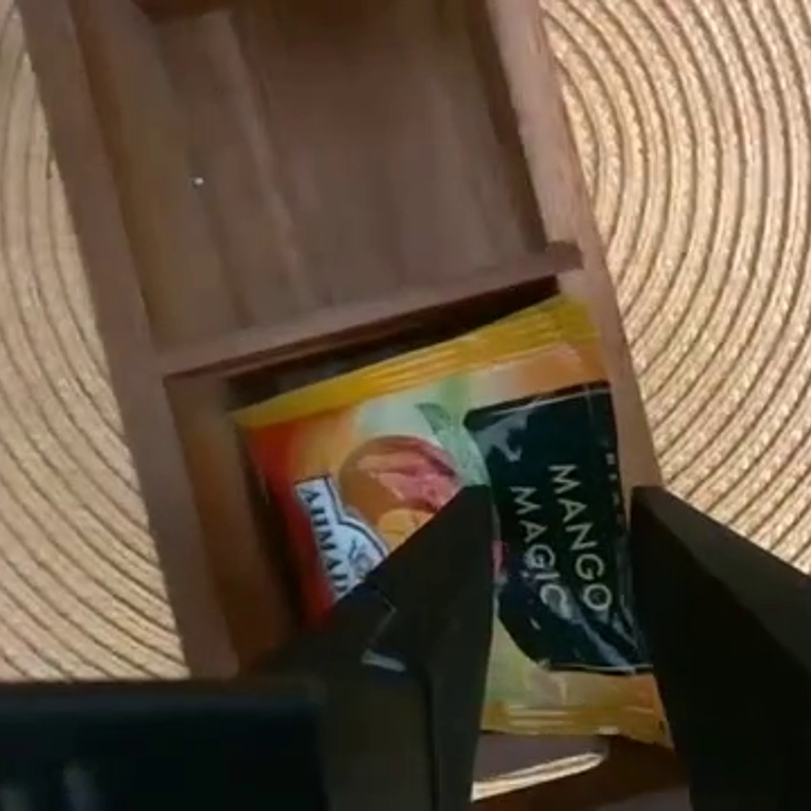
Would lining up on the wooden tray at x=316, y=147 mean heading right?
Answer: No.
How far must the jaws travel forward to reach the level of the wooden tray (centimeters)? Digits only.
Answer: 8
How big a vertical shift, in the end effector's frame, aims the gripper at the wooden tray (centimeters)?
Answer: up by 5
